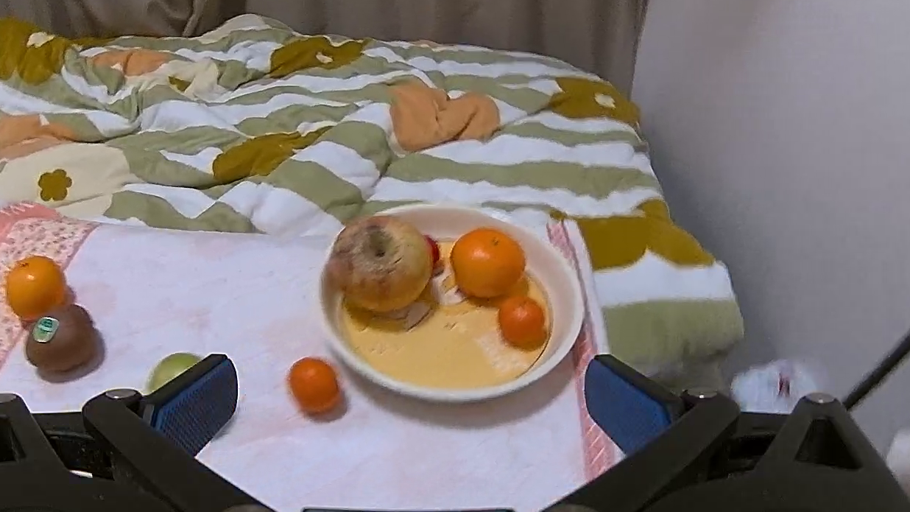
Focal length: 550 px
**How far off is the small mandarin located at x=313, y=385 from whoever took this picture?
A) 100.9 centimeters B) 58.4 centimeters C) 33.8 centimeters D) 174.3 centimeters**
C

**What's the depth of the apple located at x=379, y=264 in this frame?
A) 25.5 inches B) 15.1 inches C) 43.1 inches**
B

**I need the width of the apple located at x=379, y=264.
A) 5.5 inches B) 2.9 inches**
B

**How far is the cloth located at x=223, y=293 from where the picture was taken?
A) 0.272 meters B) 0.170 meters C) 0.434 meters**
C

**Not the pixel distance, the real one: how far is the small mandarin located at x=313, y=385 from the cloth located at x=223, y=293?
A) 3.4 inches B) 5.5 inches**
B

